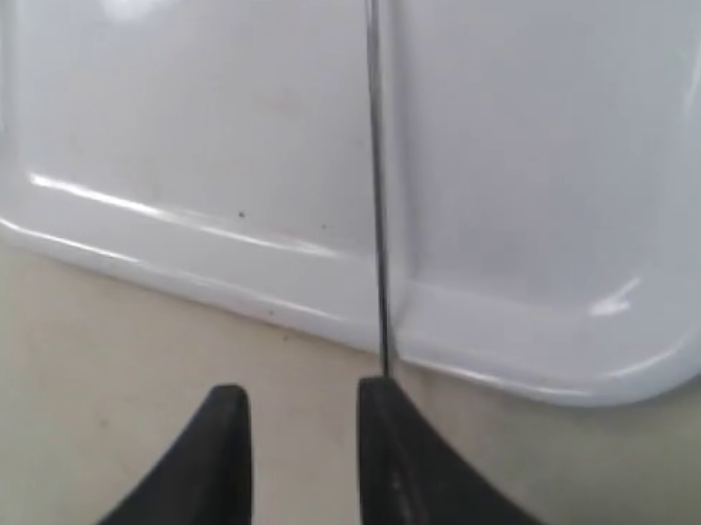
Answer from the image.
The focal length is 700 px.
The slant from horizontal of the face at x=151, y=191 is 0 degrees.
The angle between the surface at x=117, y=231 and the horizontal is 20 degrees.
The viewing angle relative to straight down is 25 degrees.
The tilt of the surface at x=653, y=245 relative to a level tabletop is 10 degrees.
